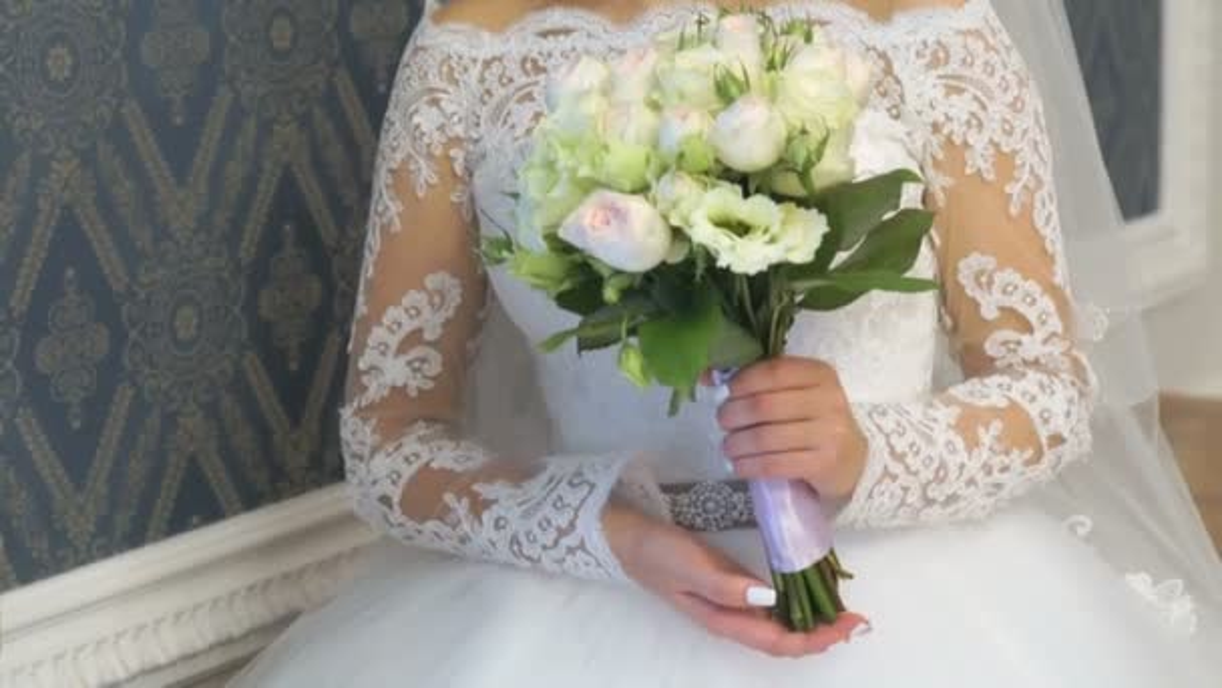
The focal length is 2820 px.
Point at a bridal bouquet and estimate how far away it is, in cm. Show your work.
Position in the image: (718, 224)
Edges: (682, 31), (802, 628)
Apparent size = sqrt((802 - 682)^2 + (628 - 31)^2) = 609 px
Real size: about 34.1 cm
Depth = focal length * real size / apparent size = 2820 * 34.1 / 609 = 157.9 cm
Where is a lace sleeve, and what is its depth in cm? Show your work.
Position in the image: (439, 349)
Edges: (415, 39), (487, 558)
Apparent size = sqrt((487 - 415)^2 + (558 - 39)^2) = 524 px
Real size: about 37.3 cm
Depth = focal length * real size / apparent size = 2820 * 37.3 / 524 = 200.7 cm
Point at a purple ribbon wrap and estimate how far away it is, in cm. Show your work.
Position in the image: (786, 516)
Edges: (720, 371), (810, 566)
Apparent size = sqrt((810 - 720)^2 + (566 - 371)^2) = 215 px
Real size: about 12.7 cm
Depth = focal length * real size / apparent size = 2820 * 12.7 / 215 = 166.6 cm
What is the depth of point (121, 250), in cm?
209.8
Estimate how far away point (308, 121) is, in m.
2.256
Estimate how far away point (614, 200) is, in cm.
153.4
